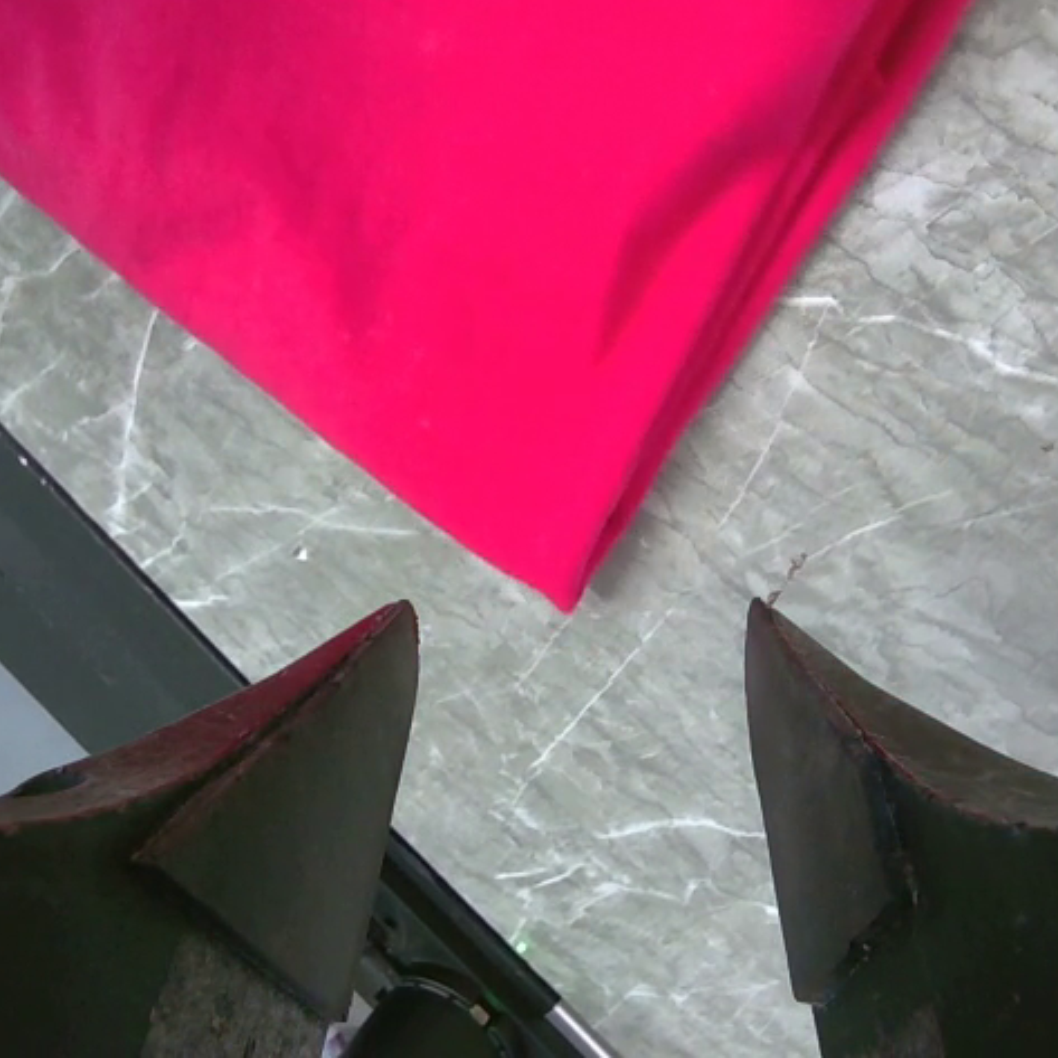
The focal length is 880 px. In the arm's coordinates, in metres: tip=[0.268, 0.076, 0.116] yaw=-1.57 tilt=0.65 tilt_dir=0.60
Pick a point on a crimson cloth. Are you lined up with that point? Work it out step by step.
Crimson cloth: at (488, 224)
Spot straight below the gripper: (746, 459)
Offset right in the image ≈ -0.068 m
Offset up in the image ≈ 0.061 m
Image right, in the arm's axes = (cos(yaw), sin(yaw)) = (cos(-1.57), sin(-1.57)) = (0.001, -1.000)
Image up, in the arm's axes = (-sin(yaw), cos(yaw)) = (1.000, 0.001)
Move = offset right * image right + offset up * image up = -0.068 * (0.001, -1.000) + 0.061 * (1.000, 0.001) = (0.061, 0.068) m
New position = tip + move = (0.268, 0.076) + (0.061, 0.068) = (0.329, 0.144) m
Distance to move = sqrt(0.061^2 + 0.068^2) = 0.091 m
Lined up (within 0.02 m)? 0.091 >= 0.02, so no
